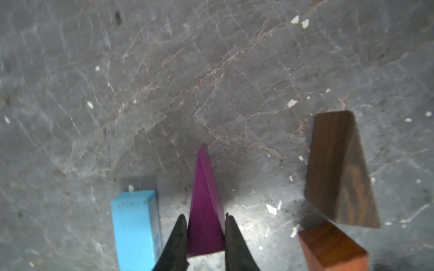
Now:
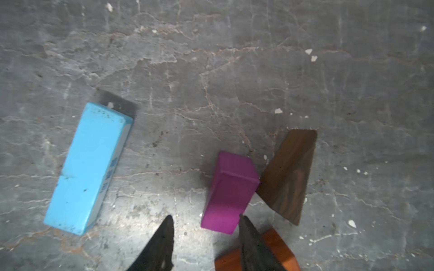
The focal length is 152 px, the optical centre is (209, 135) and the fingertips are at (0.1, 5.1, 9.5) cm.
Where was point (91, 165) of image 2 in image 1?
[139, 254]
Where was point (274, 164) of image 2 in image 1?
[315, 163]
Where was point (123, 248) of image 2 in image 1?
out of view
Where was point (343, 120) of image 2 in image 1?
[377, 68]
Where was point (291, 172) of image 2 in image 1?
[342, 172]
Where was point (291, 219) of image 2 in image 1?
[368, 224]
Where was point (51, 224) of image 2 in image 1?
out of view
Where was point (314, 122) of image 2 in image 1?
[340, 91]
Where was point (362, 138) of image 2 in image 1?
[415, 73]
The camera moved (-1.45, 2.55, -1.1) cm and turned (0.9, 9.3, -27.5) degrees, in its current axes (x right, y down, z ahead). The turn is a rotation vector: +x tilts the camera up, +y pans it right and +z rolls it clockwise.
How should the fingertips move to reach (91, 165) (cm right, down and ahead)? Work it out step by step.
Same point in image 1: (139, 254)
Lens distortion: small, but non-square pixels can throw off triangulation
Estimated depth ~ 10.6 cm
Right of the camera = (x - centre x) * depth / focal length = (91 - 209) * 10.6 / 152 = -8.2 cm
Down from the camera = (y - centre y) * depth / focal length = (165 - 135) * 10.6 / 152 = 2.1 cm
From the fingertips = (right, down, depth) - fingertips = (-8.2, 2.1, 10.6) - (0.1, 5.1, 9.5) = (-8.3, -3.0, 1.1) cm
Is that point where the fingertips would close? no
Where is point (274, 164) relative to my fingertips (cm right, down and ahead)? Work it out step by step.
Same point in image 1: (315, 163)
Lens distortion: small
With the camera's turn undone = (315, 163) rotated by (-0.9, -9.3, 27.5) degrees = (260, 200)
Shift in y = 200 - 164 = 36 px
Pixels from centre = 200 - 135 = 65 px
Depth = (focal length * move down - pixels from centre * move ahead) / shift = (152 * 2.55 - 65 * (-1.1)) / 36 = (387.6 - (-71.5)) / 36 = 459.1 / 36 = 12.8 cm
Right of the camera = (x - centre x) * depth / focal length = (274 - 209) * 12.8 / 152 = 5.5 cm
Down from the camera = (y - centre y) * depth / focal length = (164 - 135) * 12.8 / 152 = 2.4 cm
From the fingertips = (right, down, depth) - fingertips = (5.5, 2.4, 12.8) - (0.1, 5.1, 9.5) = (5.4, -2.7, 3.3) cm
Is that point where the fingertips would close? no
